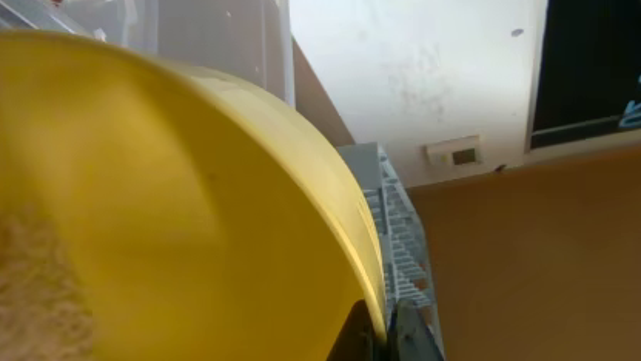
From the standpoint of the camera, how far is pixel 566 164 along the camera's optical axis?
115.4cm

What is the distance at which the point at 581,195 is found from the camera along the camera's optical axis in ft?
3.647

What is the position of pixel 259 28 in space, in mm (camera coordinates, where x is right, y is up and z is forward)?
(-37, 96, 317)

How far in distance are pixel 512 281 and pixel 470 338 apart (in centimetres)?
15.5

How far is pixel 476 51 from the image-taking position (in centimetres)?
81.5

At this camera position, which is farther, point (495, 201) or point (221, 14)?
point (495, 201)

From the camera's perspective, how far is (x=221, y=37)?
1.065 ft

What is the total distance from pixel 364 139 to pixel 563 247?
1.678ft

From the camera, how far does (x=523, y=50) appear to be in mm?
813

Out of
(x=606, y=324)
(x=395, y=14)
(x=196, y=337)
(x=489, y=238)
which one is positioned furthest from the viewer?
(x=489, y=238)

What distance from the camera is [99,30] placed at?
0.316 metres

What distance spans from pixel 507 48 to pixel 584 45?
0.140m

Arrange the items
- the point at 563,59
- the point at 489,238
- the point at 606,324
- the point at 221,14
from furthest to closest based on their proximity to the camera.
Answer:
the point at 489,238 → the point at 606,324 → the point at 563,59 → the point at 221,14

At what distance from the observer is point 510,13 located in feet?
2.390

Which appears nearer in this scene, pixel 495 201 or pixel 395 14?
pixel 395 14

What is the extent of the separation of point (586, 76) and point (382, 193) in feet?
1.757

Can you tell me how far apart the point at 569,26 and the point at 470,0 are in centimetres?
19.6

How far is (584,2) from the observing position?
0.711 m

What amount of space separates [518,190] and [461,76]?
0.426 metres

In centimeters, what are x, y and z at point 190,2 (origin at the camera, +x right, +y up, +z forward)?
(-8.6, 12.0, 34.3)

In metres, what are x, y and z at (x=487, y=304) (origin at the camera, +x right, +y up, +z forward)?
(0.368, -0.273, 1.075)

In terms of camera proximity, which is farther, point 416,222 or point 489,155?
point 489,155

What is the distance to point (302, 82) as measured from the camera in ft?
2.579
